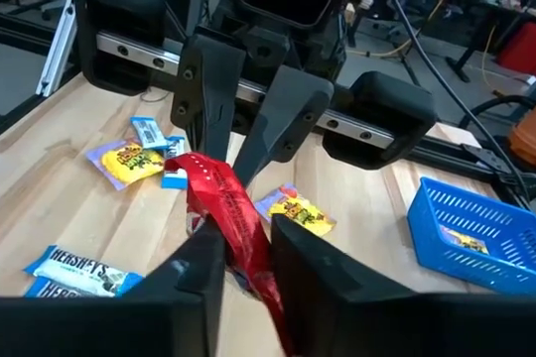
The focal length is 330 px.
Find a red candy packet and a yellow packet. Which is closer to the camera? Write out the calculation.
Red candy packet: at (217, 194), depth ≈ 10.0 cm
Yellow packet: at (283, 202), depth ≈ 39.7 cm
Comparison: 10.0 < 39.7
Answer: red candy packet
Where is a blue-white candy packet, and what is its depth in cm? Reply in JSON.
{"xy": [73, 271], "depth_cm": 27.7}
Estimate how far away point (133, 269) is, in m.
0.303
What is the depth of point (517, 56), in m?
3.494
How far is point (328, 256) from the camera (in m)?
0.074
